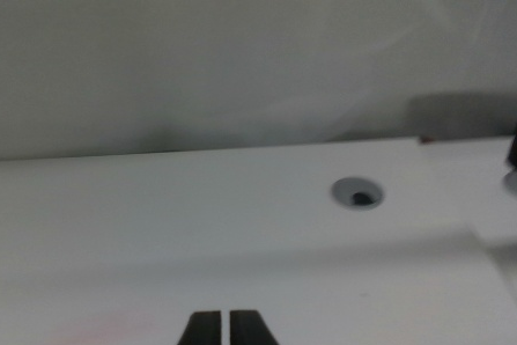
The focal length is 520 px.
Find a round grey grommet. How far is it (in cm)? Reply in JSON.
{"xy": [357, 192], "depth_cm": 57.2}
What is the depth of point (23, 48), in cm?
55.6
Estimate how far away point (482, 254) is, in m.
0.50
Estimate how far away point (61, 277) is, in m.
0.47
